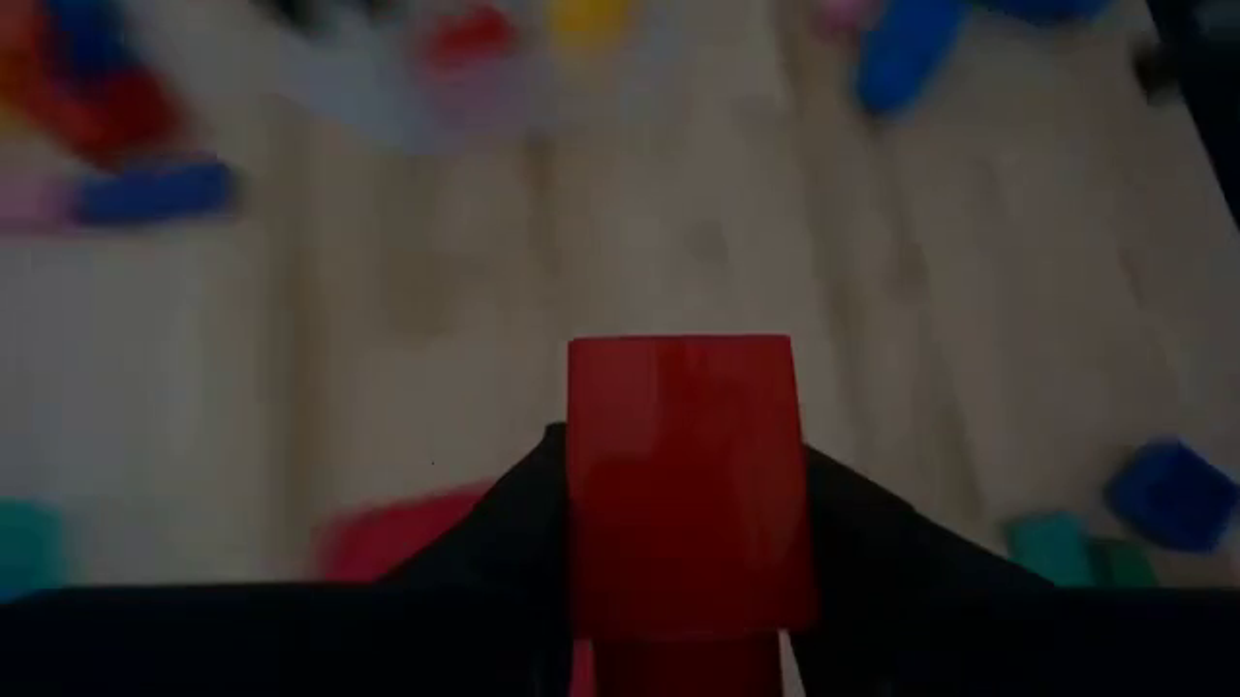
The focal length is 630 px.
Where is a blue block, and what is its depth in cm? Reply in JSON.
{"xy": [1173, 496], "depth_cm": 24.8}
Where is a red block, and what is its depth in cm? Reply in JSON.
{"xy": [690, 554], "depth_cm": 8.2}
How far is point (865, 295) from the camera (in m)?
0.301
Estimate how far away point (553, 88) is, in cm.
34.2
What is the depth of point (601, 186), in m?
0.326
